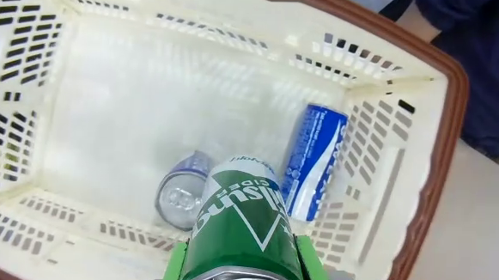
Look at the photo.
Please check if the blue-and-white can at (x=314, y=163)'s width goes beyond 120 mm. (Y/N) N
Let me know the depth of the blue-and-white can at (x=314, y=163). Roughly 333 mm
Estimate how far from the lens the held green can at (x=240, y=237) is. Roughly 119 mm
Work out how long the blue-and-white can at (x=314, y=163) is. Roughly 126 mm
